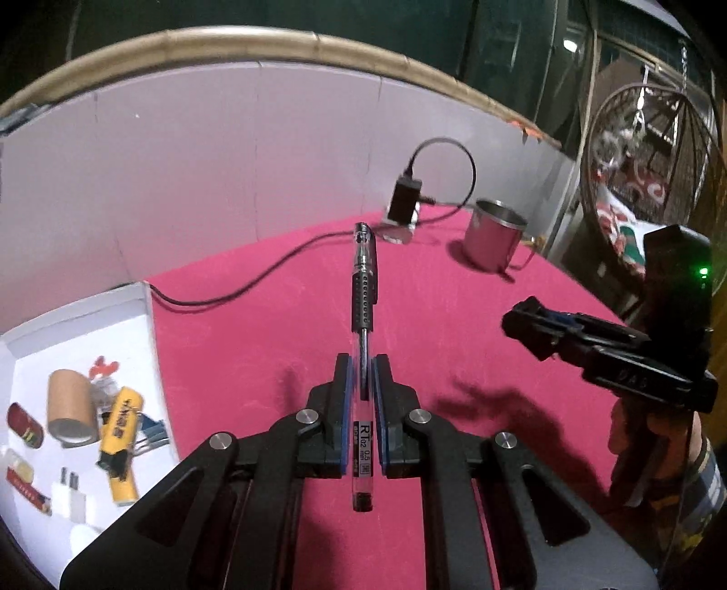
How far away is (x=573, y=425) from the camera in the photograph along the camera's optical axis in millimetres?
208

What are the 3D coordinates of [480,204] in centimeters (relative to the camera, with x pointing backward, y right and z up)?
(-39.6, 19.3, 14.7)

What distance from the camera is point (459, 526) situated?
0.131ft

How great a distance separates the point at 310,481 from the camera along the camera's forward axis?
16.6cm

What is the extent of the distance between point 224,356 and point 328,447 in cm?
19.9

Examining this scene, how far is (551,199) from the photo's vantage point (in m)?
1.508

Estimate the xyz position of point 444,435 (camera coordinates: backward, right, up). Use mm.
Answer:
(-70, 24, -39)

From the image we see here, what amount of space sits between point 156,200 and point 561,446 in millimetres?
510

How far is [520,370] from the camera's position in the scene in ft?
0.867

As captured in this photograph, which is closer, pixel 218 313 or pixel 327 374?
pixel 327 374

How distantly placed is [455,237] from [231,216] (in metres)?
0.370

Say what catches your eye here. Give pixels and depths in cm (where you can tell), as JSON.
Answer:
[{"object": "yellow lighter", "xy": [121, 431]}, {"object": "white plug", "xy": [68, 497]}, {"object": "white box", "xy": [132, 327], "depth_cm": 22.7}, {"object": "pink tablecloth", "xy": [273, 345], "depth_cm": 25.2}, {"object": "cardboard roll", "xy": [71, 406]}, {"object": "clear pen", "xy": [364, 282]}]

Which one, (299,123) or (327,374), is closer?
(327,374)

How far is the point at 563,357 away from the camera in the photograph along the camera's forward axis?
0.423ft

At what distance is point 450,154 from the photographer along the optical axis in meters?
0.541

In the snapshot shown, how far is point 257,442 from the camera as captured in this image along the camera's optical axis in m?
0.069

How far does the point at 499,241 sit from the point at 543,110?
52.10 inches
